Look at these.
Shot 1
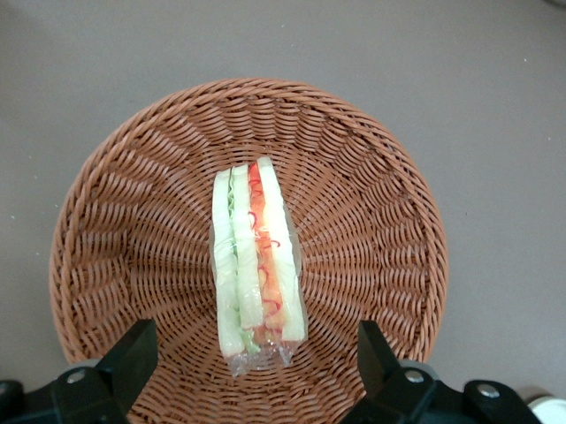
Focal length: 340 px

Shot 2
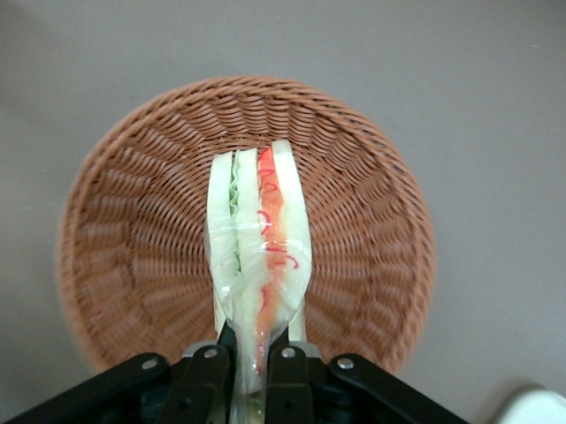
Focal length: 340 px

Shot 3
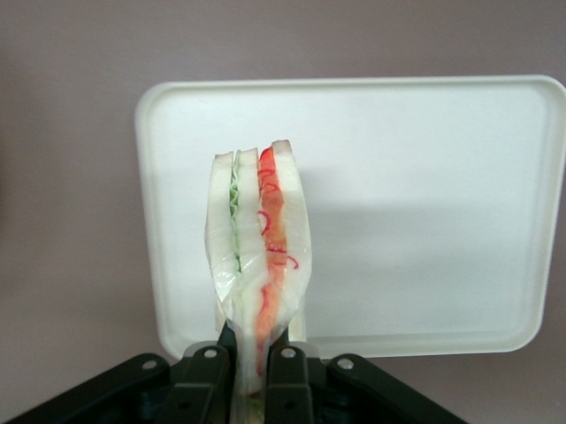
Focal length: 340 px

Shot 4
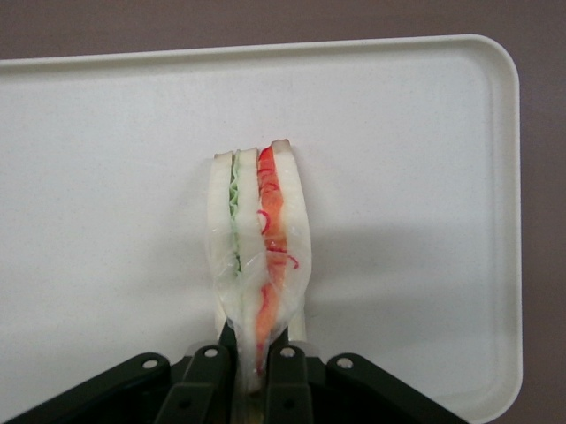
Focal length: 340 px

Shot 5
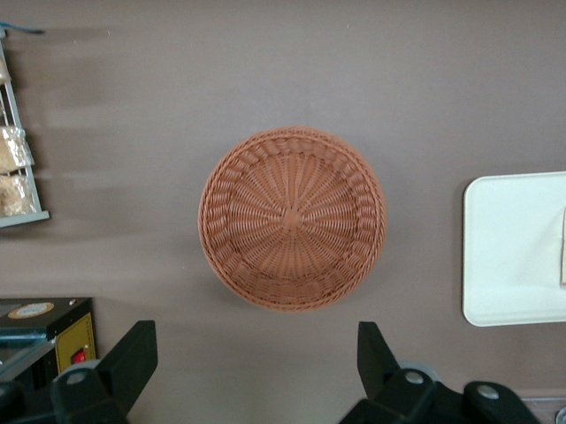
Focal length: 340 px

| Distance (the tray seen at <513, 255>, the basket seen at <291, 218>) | 39 centimetres |
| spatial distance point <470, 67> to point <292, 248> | 41 centimetres |
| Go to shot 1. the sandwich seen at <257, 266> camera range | 20 centimetres |
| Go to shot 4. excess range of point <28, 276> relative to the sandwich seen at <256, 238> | 6 centimetres |
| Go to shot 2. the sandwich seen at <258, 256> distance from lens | 15 centimetres |
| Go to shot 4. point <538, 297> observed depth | 25 centimetres |
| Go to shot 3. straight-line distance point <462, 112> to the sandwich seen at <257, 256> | 26 centimetres |
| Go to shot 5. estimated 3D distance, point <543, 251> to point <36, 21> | 92 centimetres |
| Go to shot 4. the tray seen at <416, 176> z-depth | 23 centimetres |
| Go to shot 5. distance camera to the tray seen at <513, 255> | 59 centimetres |
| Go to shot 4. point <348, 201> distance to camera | 23 centimetres |
